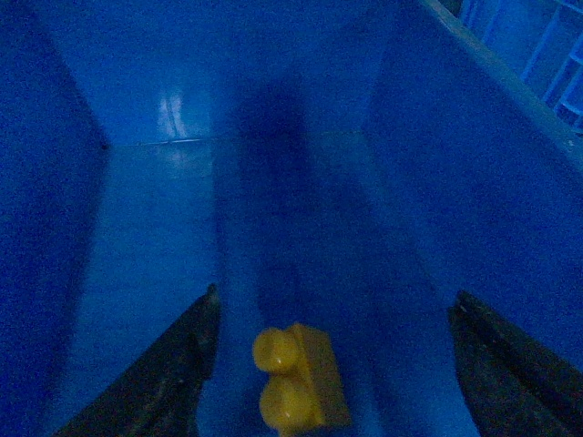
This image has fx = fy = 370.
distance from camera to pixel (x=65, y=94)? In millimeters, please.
The camera is 337 millimeters from pixel (x=65, y=94).
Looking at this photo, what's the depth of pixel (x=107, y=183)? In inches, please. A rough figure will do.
15 inches.
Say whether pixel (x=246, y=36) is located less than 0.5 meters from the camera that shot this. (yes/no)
Yes
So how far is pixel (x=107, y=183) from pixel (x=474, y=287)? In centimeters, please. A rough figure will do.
It comes to 36 centimeters.
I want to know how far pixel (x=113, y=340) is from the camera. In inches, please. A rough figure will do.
That's 11 inches.
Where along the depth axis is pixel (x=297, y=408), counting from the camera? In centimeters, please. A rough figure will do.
I'd say 20 centimeters.
